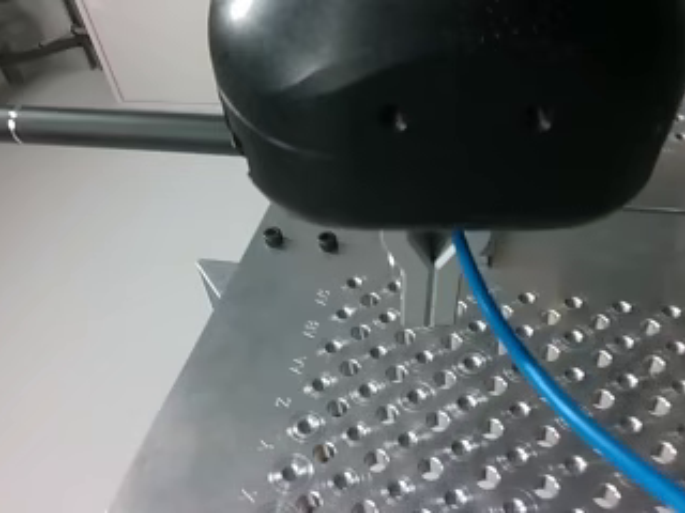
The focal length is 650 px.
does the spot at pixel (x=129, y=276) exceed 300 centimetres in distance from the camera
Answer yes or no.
no
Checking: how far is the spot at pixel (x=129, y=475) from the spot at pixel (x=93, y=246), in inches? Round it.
Somewhere around 55 inches.
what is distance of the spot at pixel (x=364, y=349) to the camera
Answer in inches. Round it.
It's roughly 11 inches from the lens.
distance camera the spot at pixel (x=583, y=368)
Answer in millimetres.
255 millimetres.
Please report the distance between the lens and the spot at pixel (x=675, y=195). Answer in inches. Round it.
Looks like 13 inches.
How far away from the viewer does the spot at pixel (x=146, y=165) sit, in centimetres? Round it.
The camera is 177 centimetres from the spot at pixel (x=146, y=165).
